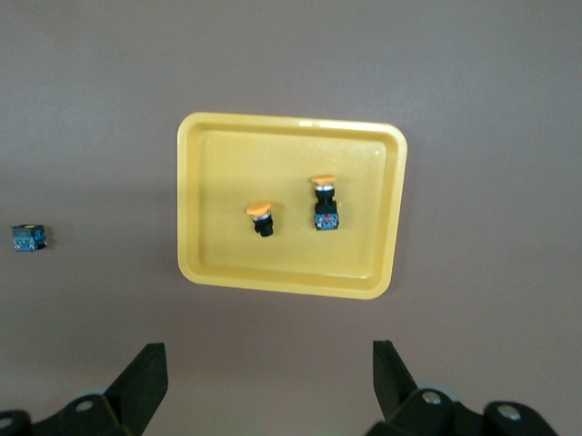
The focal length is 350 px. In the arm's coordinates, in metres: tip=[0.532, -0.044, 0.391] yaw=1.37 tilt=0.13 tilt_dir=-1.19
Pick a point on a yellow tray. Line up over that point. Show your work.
Yellow tray: pixel (239, 161)
Going straight down, the gripper lands at: (311, 210)
Error right in the image ≈ -0.110 m
Error up in the image ≈ 0.077 m
Image right, in the arm's axes = (cos(yaw), sin(yaw)) = (cos(1.37), sin(1.37)) = (0.199, 0.980)
Image up, in the arm's axes = (-sin(yaw), cos(yaw)) = (-0.980, 0.199)
Move = error right * image right + error up * image up = -0.110 * (0.199, 0.980) + 0.077 * (-0.980, 0.199) = (-0.097, -0.092) m
Goal = tip + move = (0.532, -0.044) + (-0.097, -0.092) = (0.435, -0.136) m
Length of the move = sqrt((-0.097)^2 + (-0.092)^2) = 0.134 m
Already lined up (within 0.02 m)? 0.134 >= 0.02, so no
